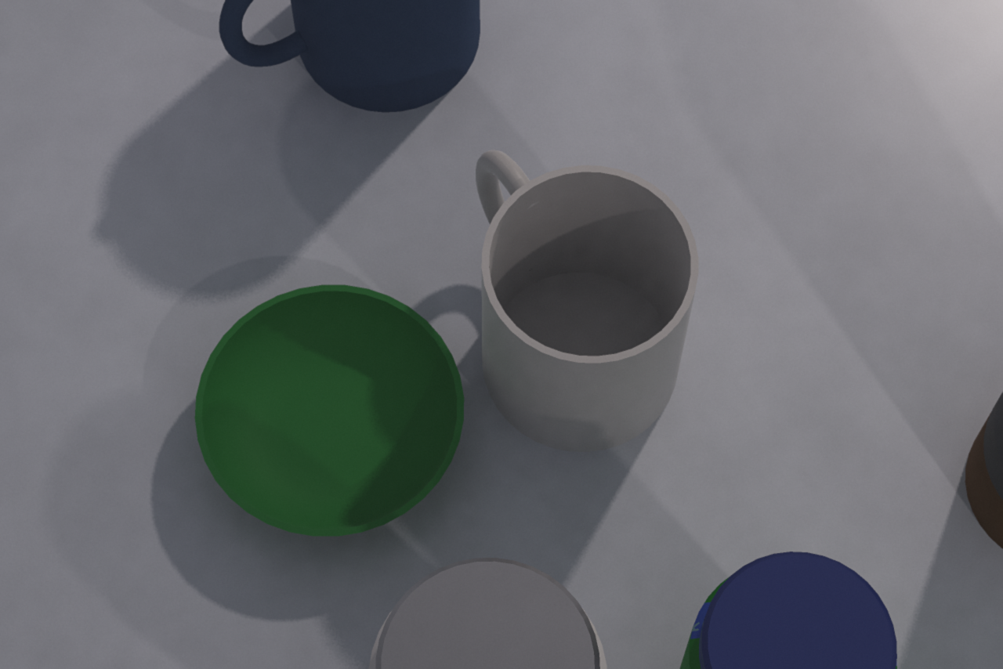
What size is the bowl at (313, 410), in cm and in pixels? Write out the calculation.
True span ≈ 11.3 cm
Endpoints: (195, 410), (463, 410)
Apparent span = 463 - 195 = 268 px
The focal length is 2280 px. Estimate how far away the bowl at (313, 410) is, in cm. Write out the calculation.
Depth = focal length × true span / apparent span = 2280 × 11.3 / 268 = 96.1 cm
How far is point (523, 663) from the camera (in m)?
0.798
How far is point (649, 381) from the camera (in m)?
0.930
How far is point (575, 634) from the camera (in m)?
0.802
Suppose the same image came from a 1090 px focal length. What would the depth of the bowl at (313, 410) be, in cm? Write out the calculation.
Depth = focal length × true span / apparent span = 1090 × 11.3 / 268 = 46.0 cm
